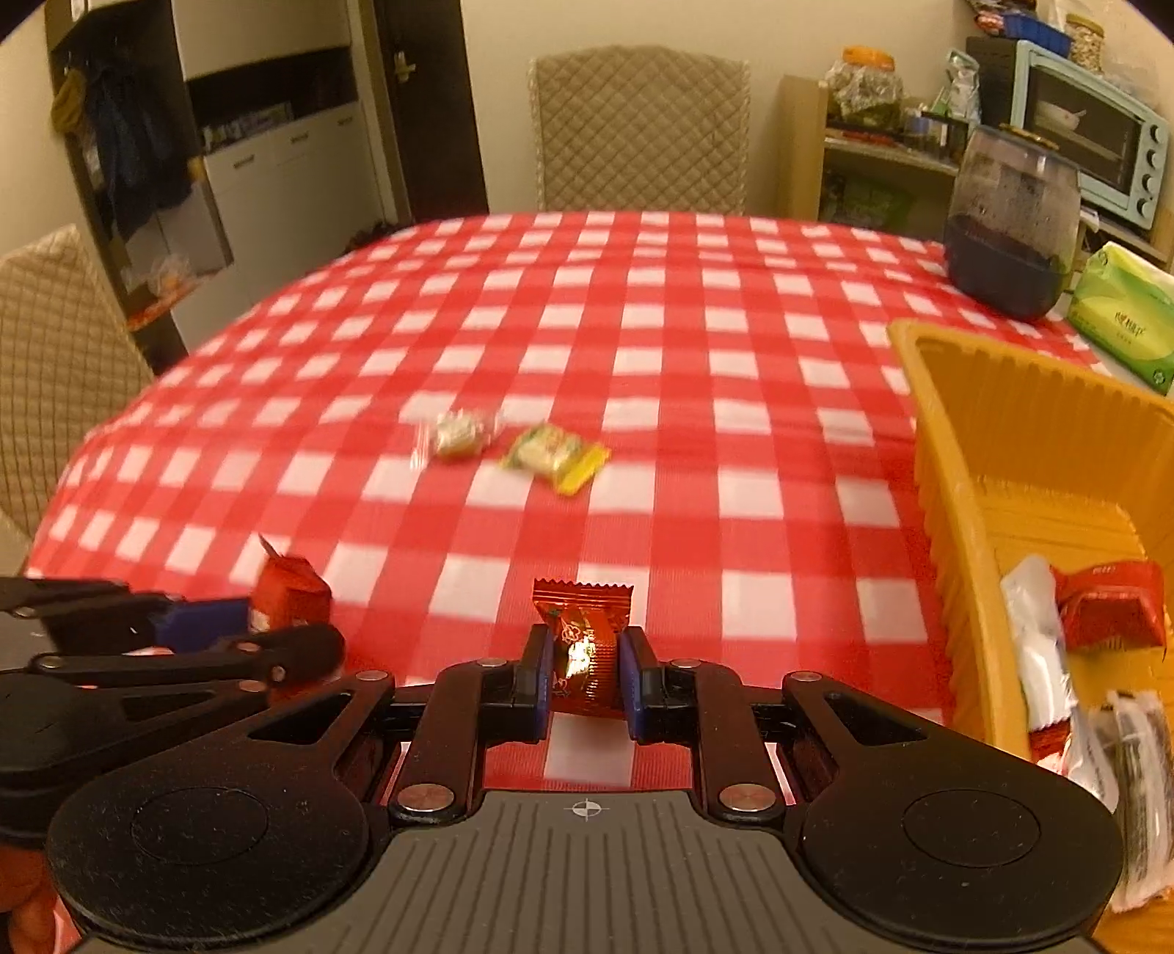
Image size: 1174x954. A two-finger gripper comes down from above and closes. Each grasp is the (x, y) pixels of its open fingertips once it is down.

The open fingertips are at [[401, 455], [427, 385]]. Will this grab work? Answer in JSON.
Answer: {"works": false, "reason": "misses"}

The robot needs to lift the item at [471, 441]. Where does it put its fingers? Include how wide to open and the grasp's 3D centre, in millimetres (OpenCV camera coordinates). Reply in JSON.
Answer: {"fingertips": [[461, 407], [473, 476]], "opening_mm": 55, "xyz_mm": [-58, -33, 264]}

